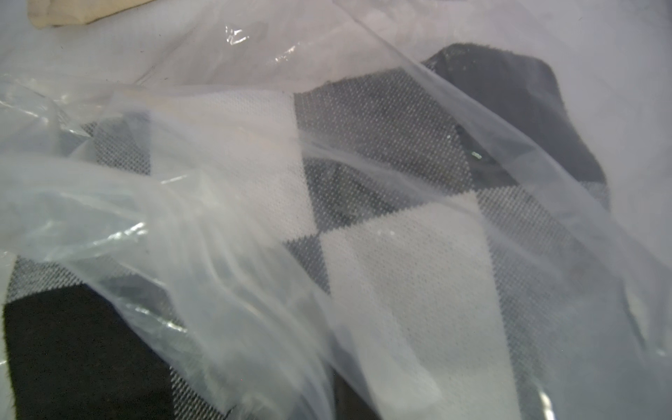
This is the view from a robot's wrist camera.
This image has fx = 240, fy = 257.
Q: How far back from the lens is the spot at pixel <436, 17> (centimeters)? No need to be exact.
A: Approximately 22 cm.
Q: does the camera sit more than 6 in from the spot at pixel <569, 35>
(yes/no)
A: Yes.
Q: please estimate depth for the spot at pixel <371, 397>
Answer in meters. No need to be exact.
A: Approximately 0.09 m.
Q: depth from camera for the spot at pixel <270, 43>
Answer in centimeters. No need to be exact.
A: Approximately 22 cm.
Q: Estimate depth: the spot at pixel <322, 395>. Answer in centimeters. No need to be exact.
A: Approximately 6 cm.
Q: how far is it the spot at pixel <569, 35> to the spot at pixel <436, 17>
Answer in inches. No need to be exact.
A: Approximately 5 in.
